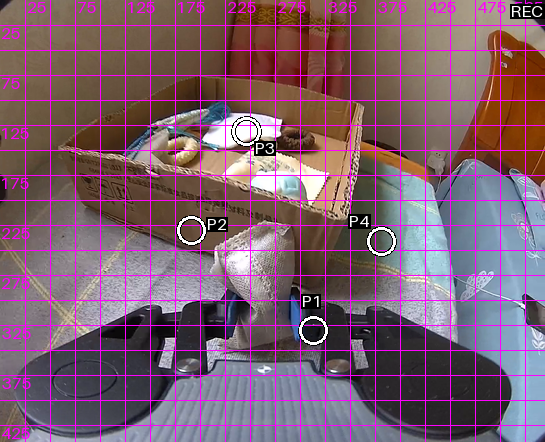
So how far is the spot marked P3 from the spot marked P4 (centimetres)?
20
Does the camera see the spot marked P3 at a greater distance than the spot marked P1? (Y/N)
Y
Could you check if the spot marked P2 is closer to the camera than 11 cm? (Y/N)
N
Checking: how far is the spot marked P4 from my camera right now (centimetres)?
22
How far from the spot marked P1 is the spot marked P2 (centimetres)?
12
